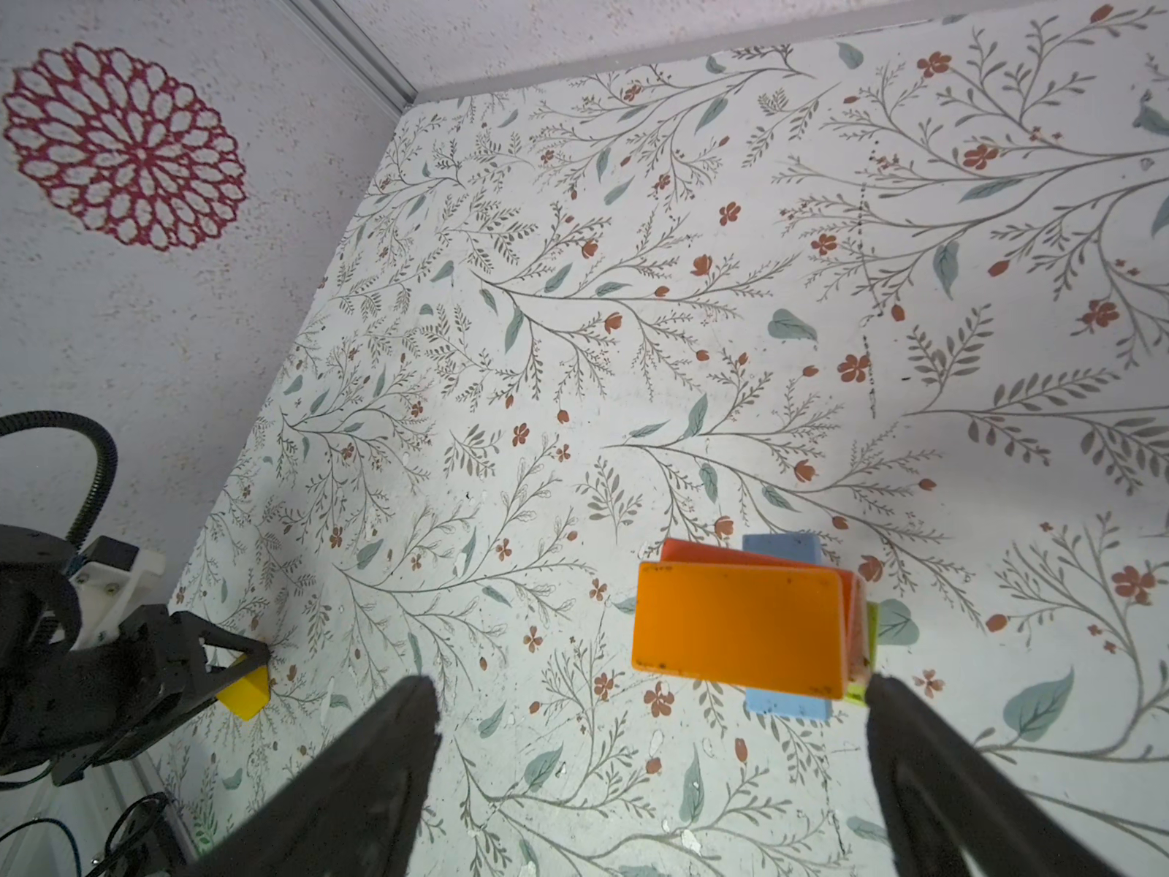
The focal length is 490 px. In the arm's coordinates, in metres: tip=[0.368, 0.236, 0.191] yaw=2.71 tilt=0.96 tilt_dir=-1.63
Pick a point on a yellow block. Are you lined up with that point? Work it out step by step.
Yellow block: at (737, 625)
Spot straight below the gripper: (720, 690)
Offset right in the image: about 0.006 m
Offset up in the image: about 0.015 m
Image right, in the arm's axes = (cos(yaw), sin(yaw)) = (cos(2.71), sin(2.71)) = (-0.908, 0.418)
Image up, in the arm's axes = (-sin(yaw), cos(yaw)) = (-0.418, -0.908)
Move = offset right * image right + offset up * image up = 0.006 * (-0.908, 0.418) + 0.015 * (-0.418, -0.908) = (-0.012, -0.011) m
Goal = tip + move = (0.368, 0.236) + (-0.012, -0.011) = (0.356, 0.225) m
Length of the move = sqrt((-0.012)^2 + (-0.011)^2) = 0.016 m
Lined up (within 0.02 m)? 0.016 < 0.02, so yes
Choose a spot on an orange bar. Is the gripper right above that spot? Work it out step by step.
Orange bar: at (854, 589)
Spot straight below the gripper: (720, 690)
Offset right in the image: about 0.035 m
Offset up in the image: about 0.024 m
Image right, in the arm's axes = (cos(yaw), sin(yaw)) = (cos(2.71), sin(2.71)) = (-0.908, 0.418)
Image up, in the arm's axes = (-sin(yaw), cos(yaw)) = (-0.418, -0.908)
Move = offset right * image right + offset up * image up = 0.035 * (-0.908, 0.418) + 0.024 * (-0.418, -0.908) = (-0.042, -0.007) m
Goal = tip + move = (0.368, 0.236) + (-0.042, -0.007) = (0.326, 0.229) m
Length of the move = sqrt((-0.042)^2 + (-0.007)^2) = 0.043 m
Lined up (within 0.02 m)? 0.043 >= 0.02, so no
